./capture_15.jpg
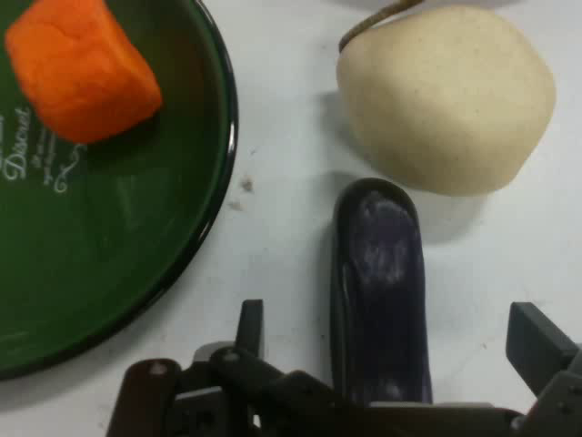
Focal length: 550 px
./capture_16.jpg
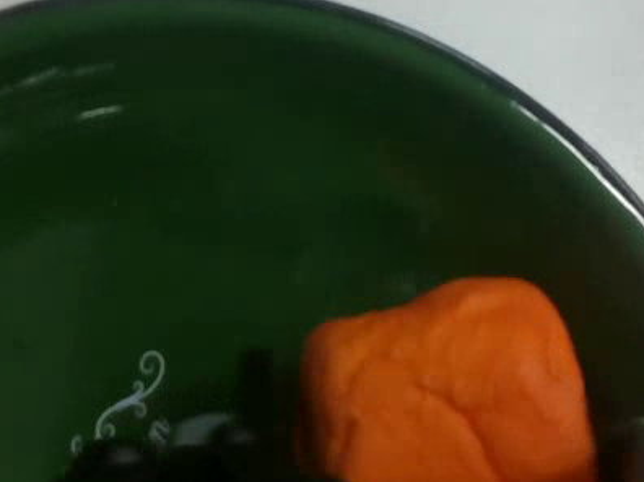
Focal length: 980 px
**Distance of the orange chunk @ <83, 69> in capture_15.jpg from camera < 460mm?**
Yes

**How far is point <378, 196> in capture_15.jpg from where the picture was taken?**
Approximately 224mm.

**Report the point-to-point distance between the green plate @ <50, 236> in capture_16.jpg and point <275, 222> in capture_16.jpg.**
About 50mm, straight-line.

